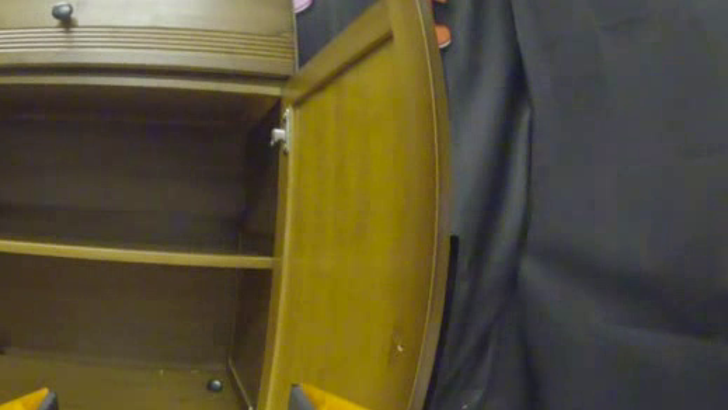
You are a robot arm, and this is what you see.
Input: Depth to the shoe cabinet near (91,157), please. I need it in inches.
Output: About 27.8 in
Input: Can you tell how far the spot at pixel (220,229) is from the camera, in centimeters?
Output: About 81.9 cm
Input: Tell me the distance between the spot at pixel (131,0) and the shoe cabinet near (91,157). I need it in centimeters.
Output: About 41.0 cm
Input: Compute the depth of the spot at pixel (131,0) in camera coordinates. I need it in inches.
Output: About 16.9 in
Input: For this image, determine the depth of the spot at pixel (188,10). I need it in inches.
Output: About 18.2 in
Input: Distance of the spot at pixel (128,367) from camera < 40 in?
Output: Yep
